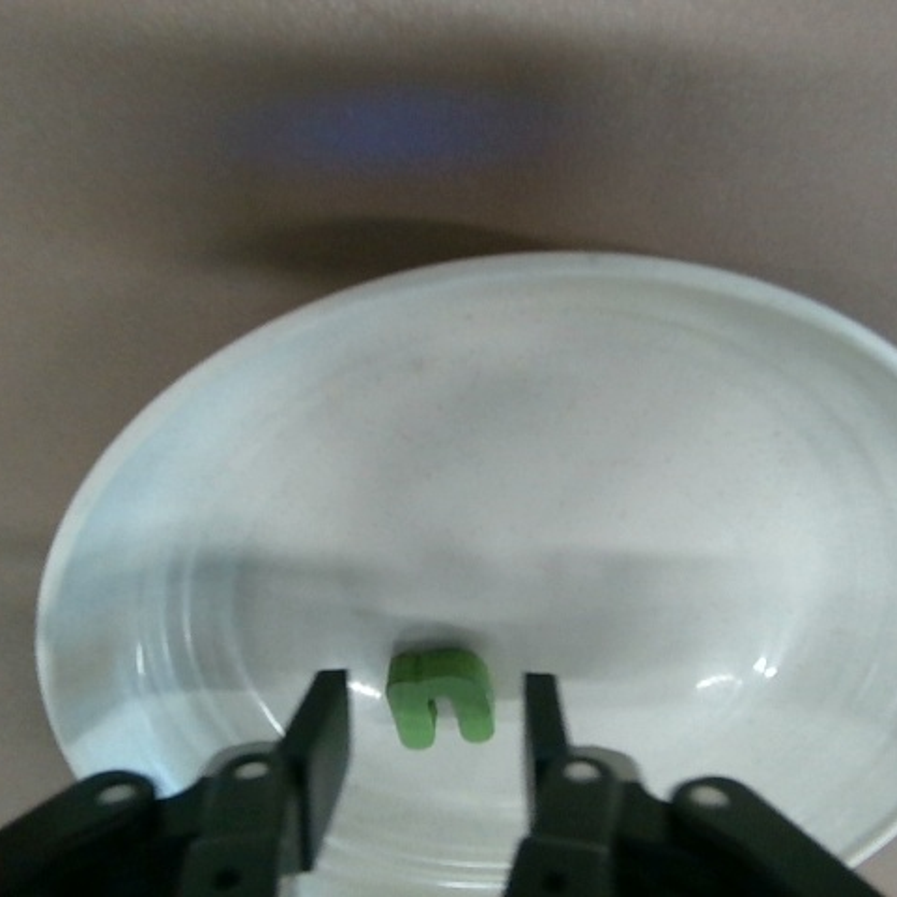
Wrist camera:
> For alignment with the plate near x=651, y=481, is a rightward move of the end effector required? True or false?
True
